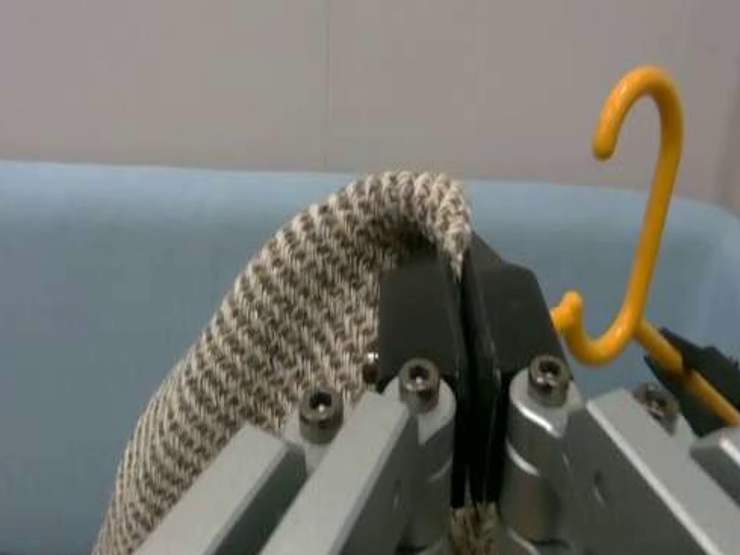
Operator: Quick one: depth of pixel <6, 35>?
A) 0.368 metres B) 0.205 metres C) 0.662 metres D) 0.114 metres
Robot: C)
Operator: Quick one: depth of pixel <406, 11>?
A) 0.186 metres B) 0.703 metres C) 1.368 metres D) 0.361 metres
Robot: B)
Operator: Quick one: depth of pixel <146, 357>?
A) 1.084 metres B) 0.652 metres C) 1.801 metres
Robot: B)
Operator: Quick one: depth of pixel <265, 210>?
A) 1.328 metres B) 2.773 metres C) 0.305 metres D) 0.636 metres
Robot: D)
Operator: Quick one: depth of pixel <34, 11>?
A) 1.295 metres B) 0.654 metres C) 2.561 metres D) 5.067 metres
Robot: B)
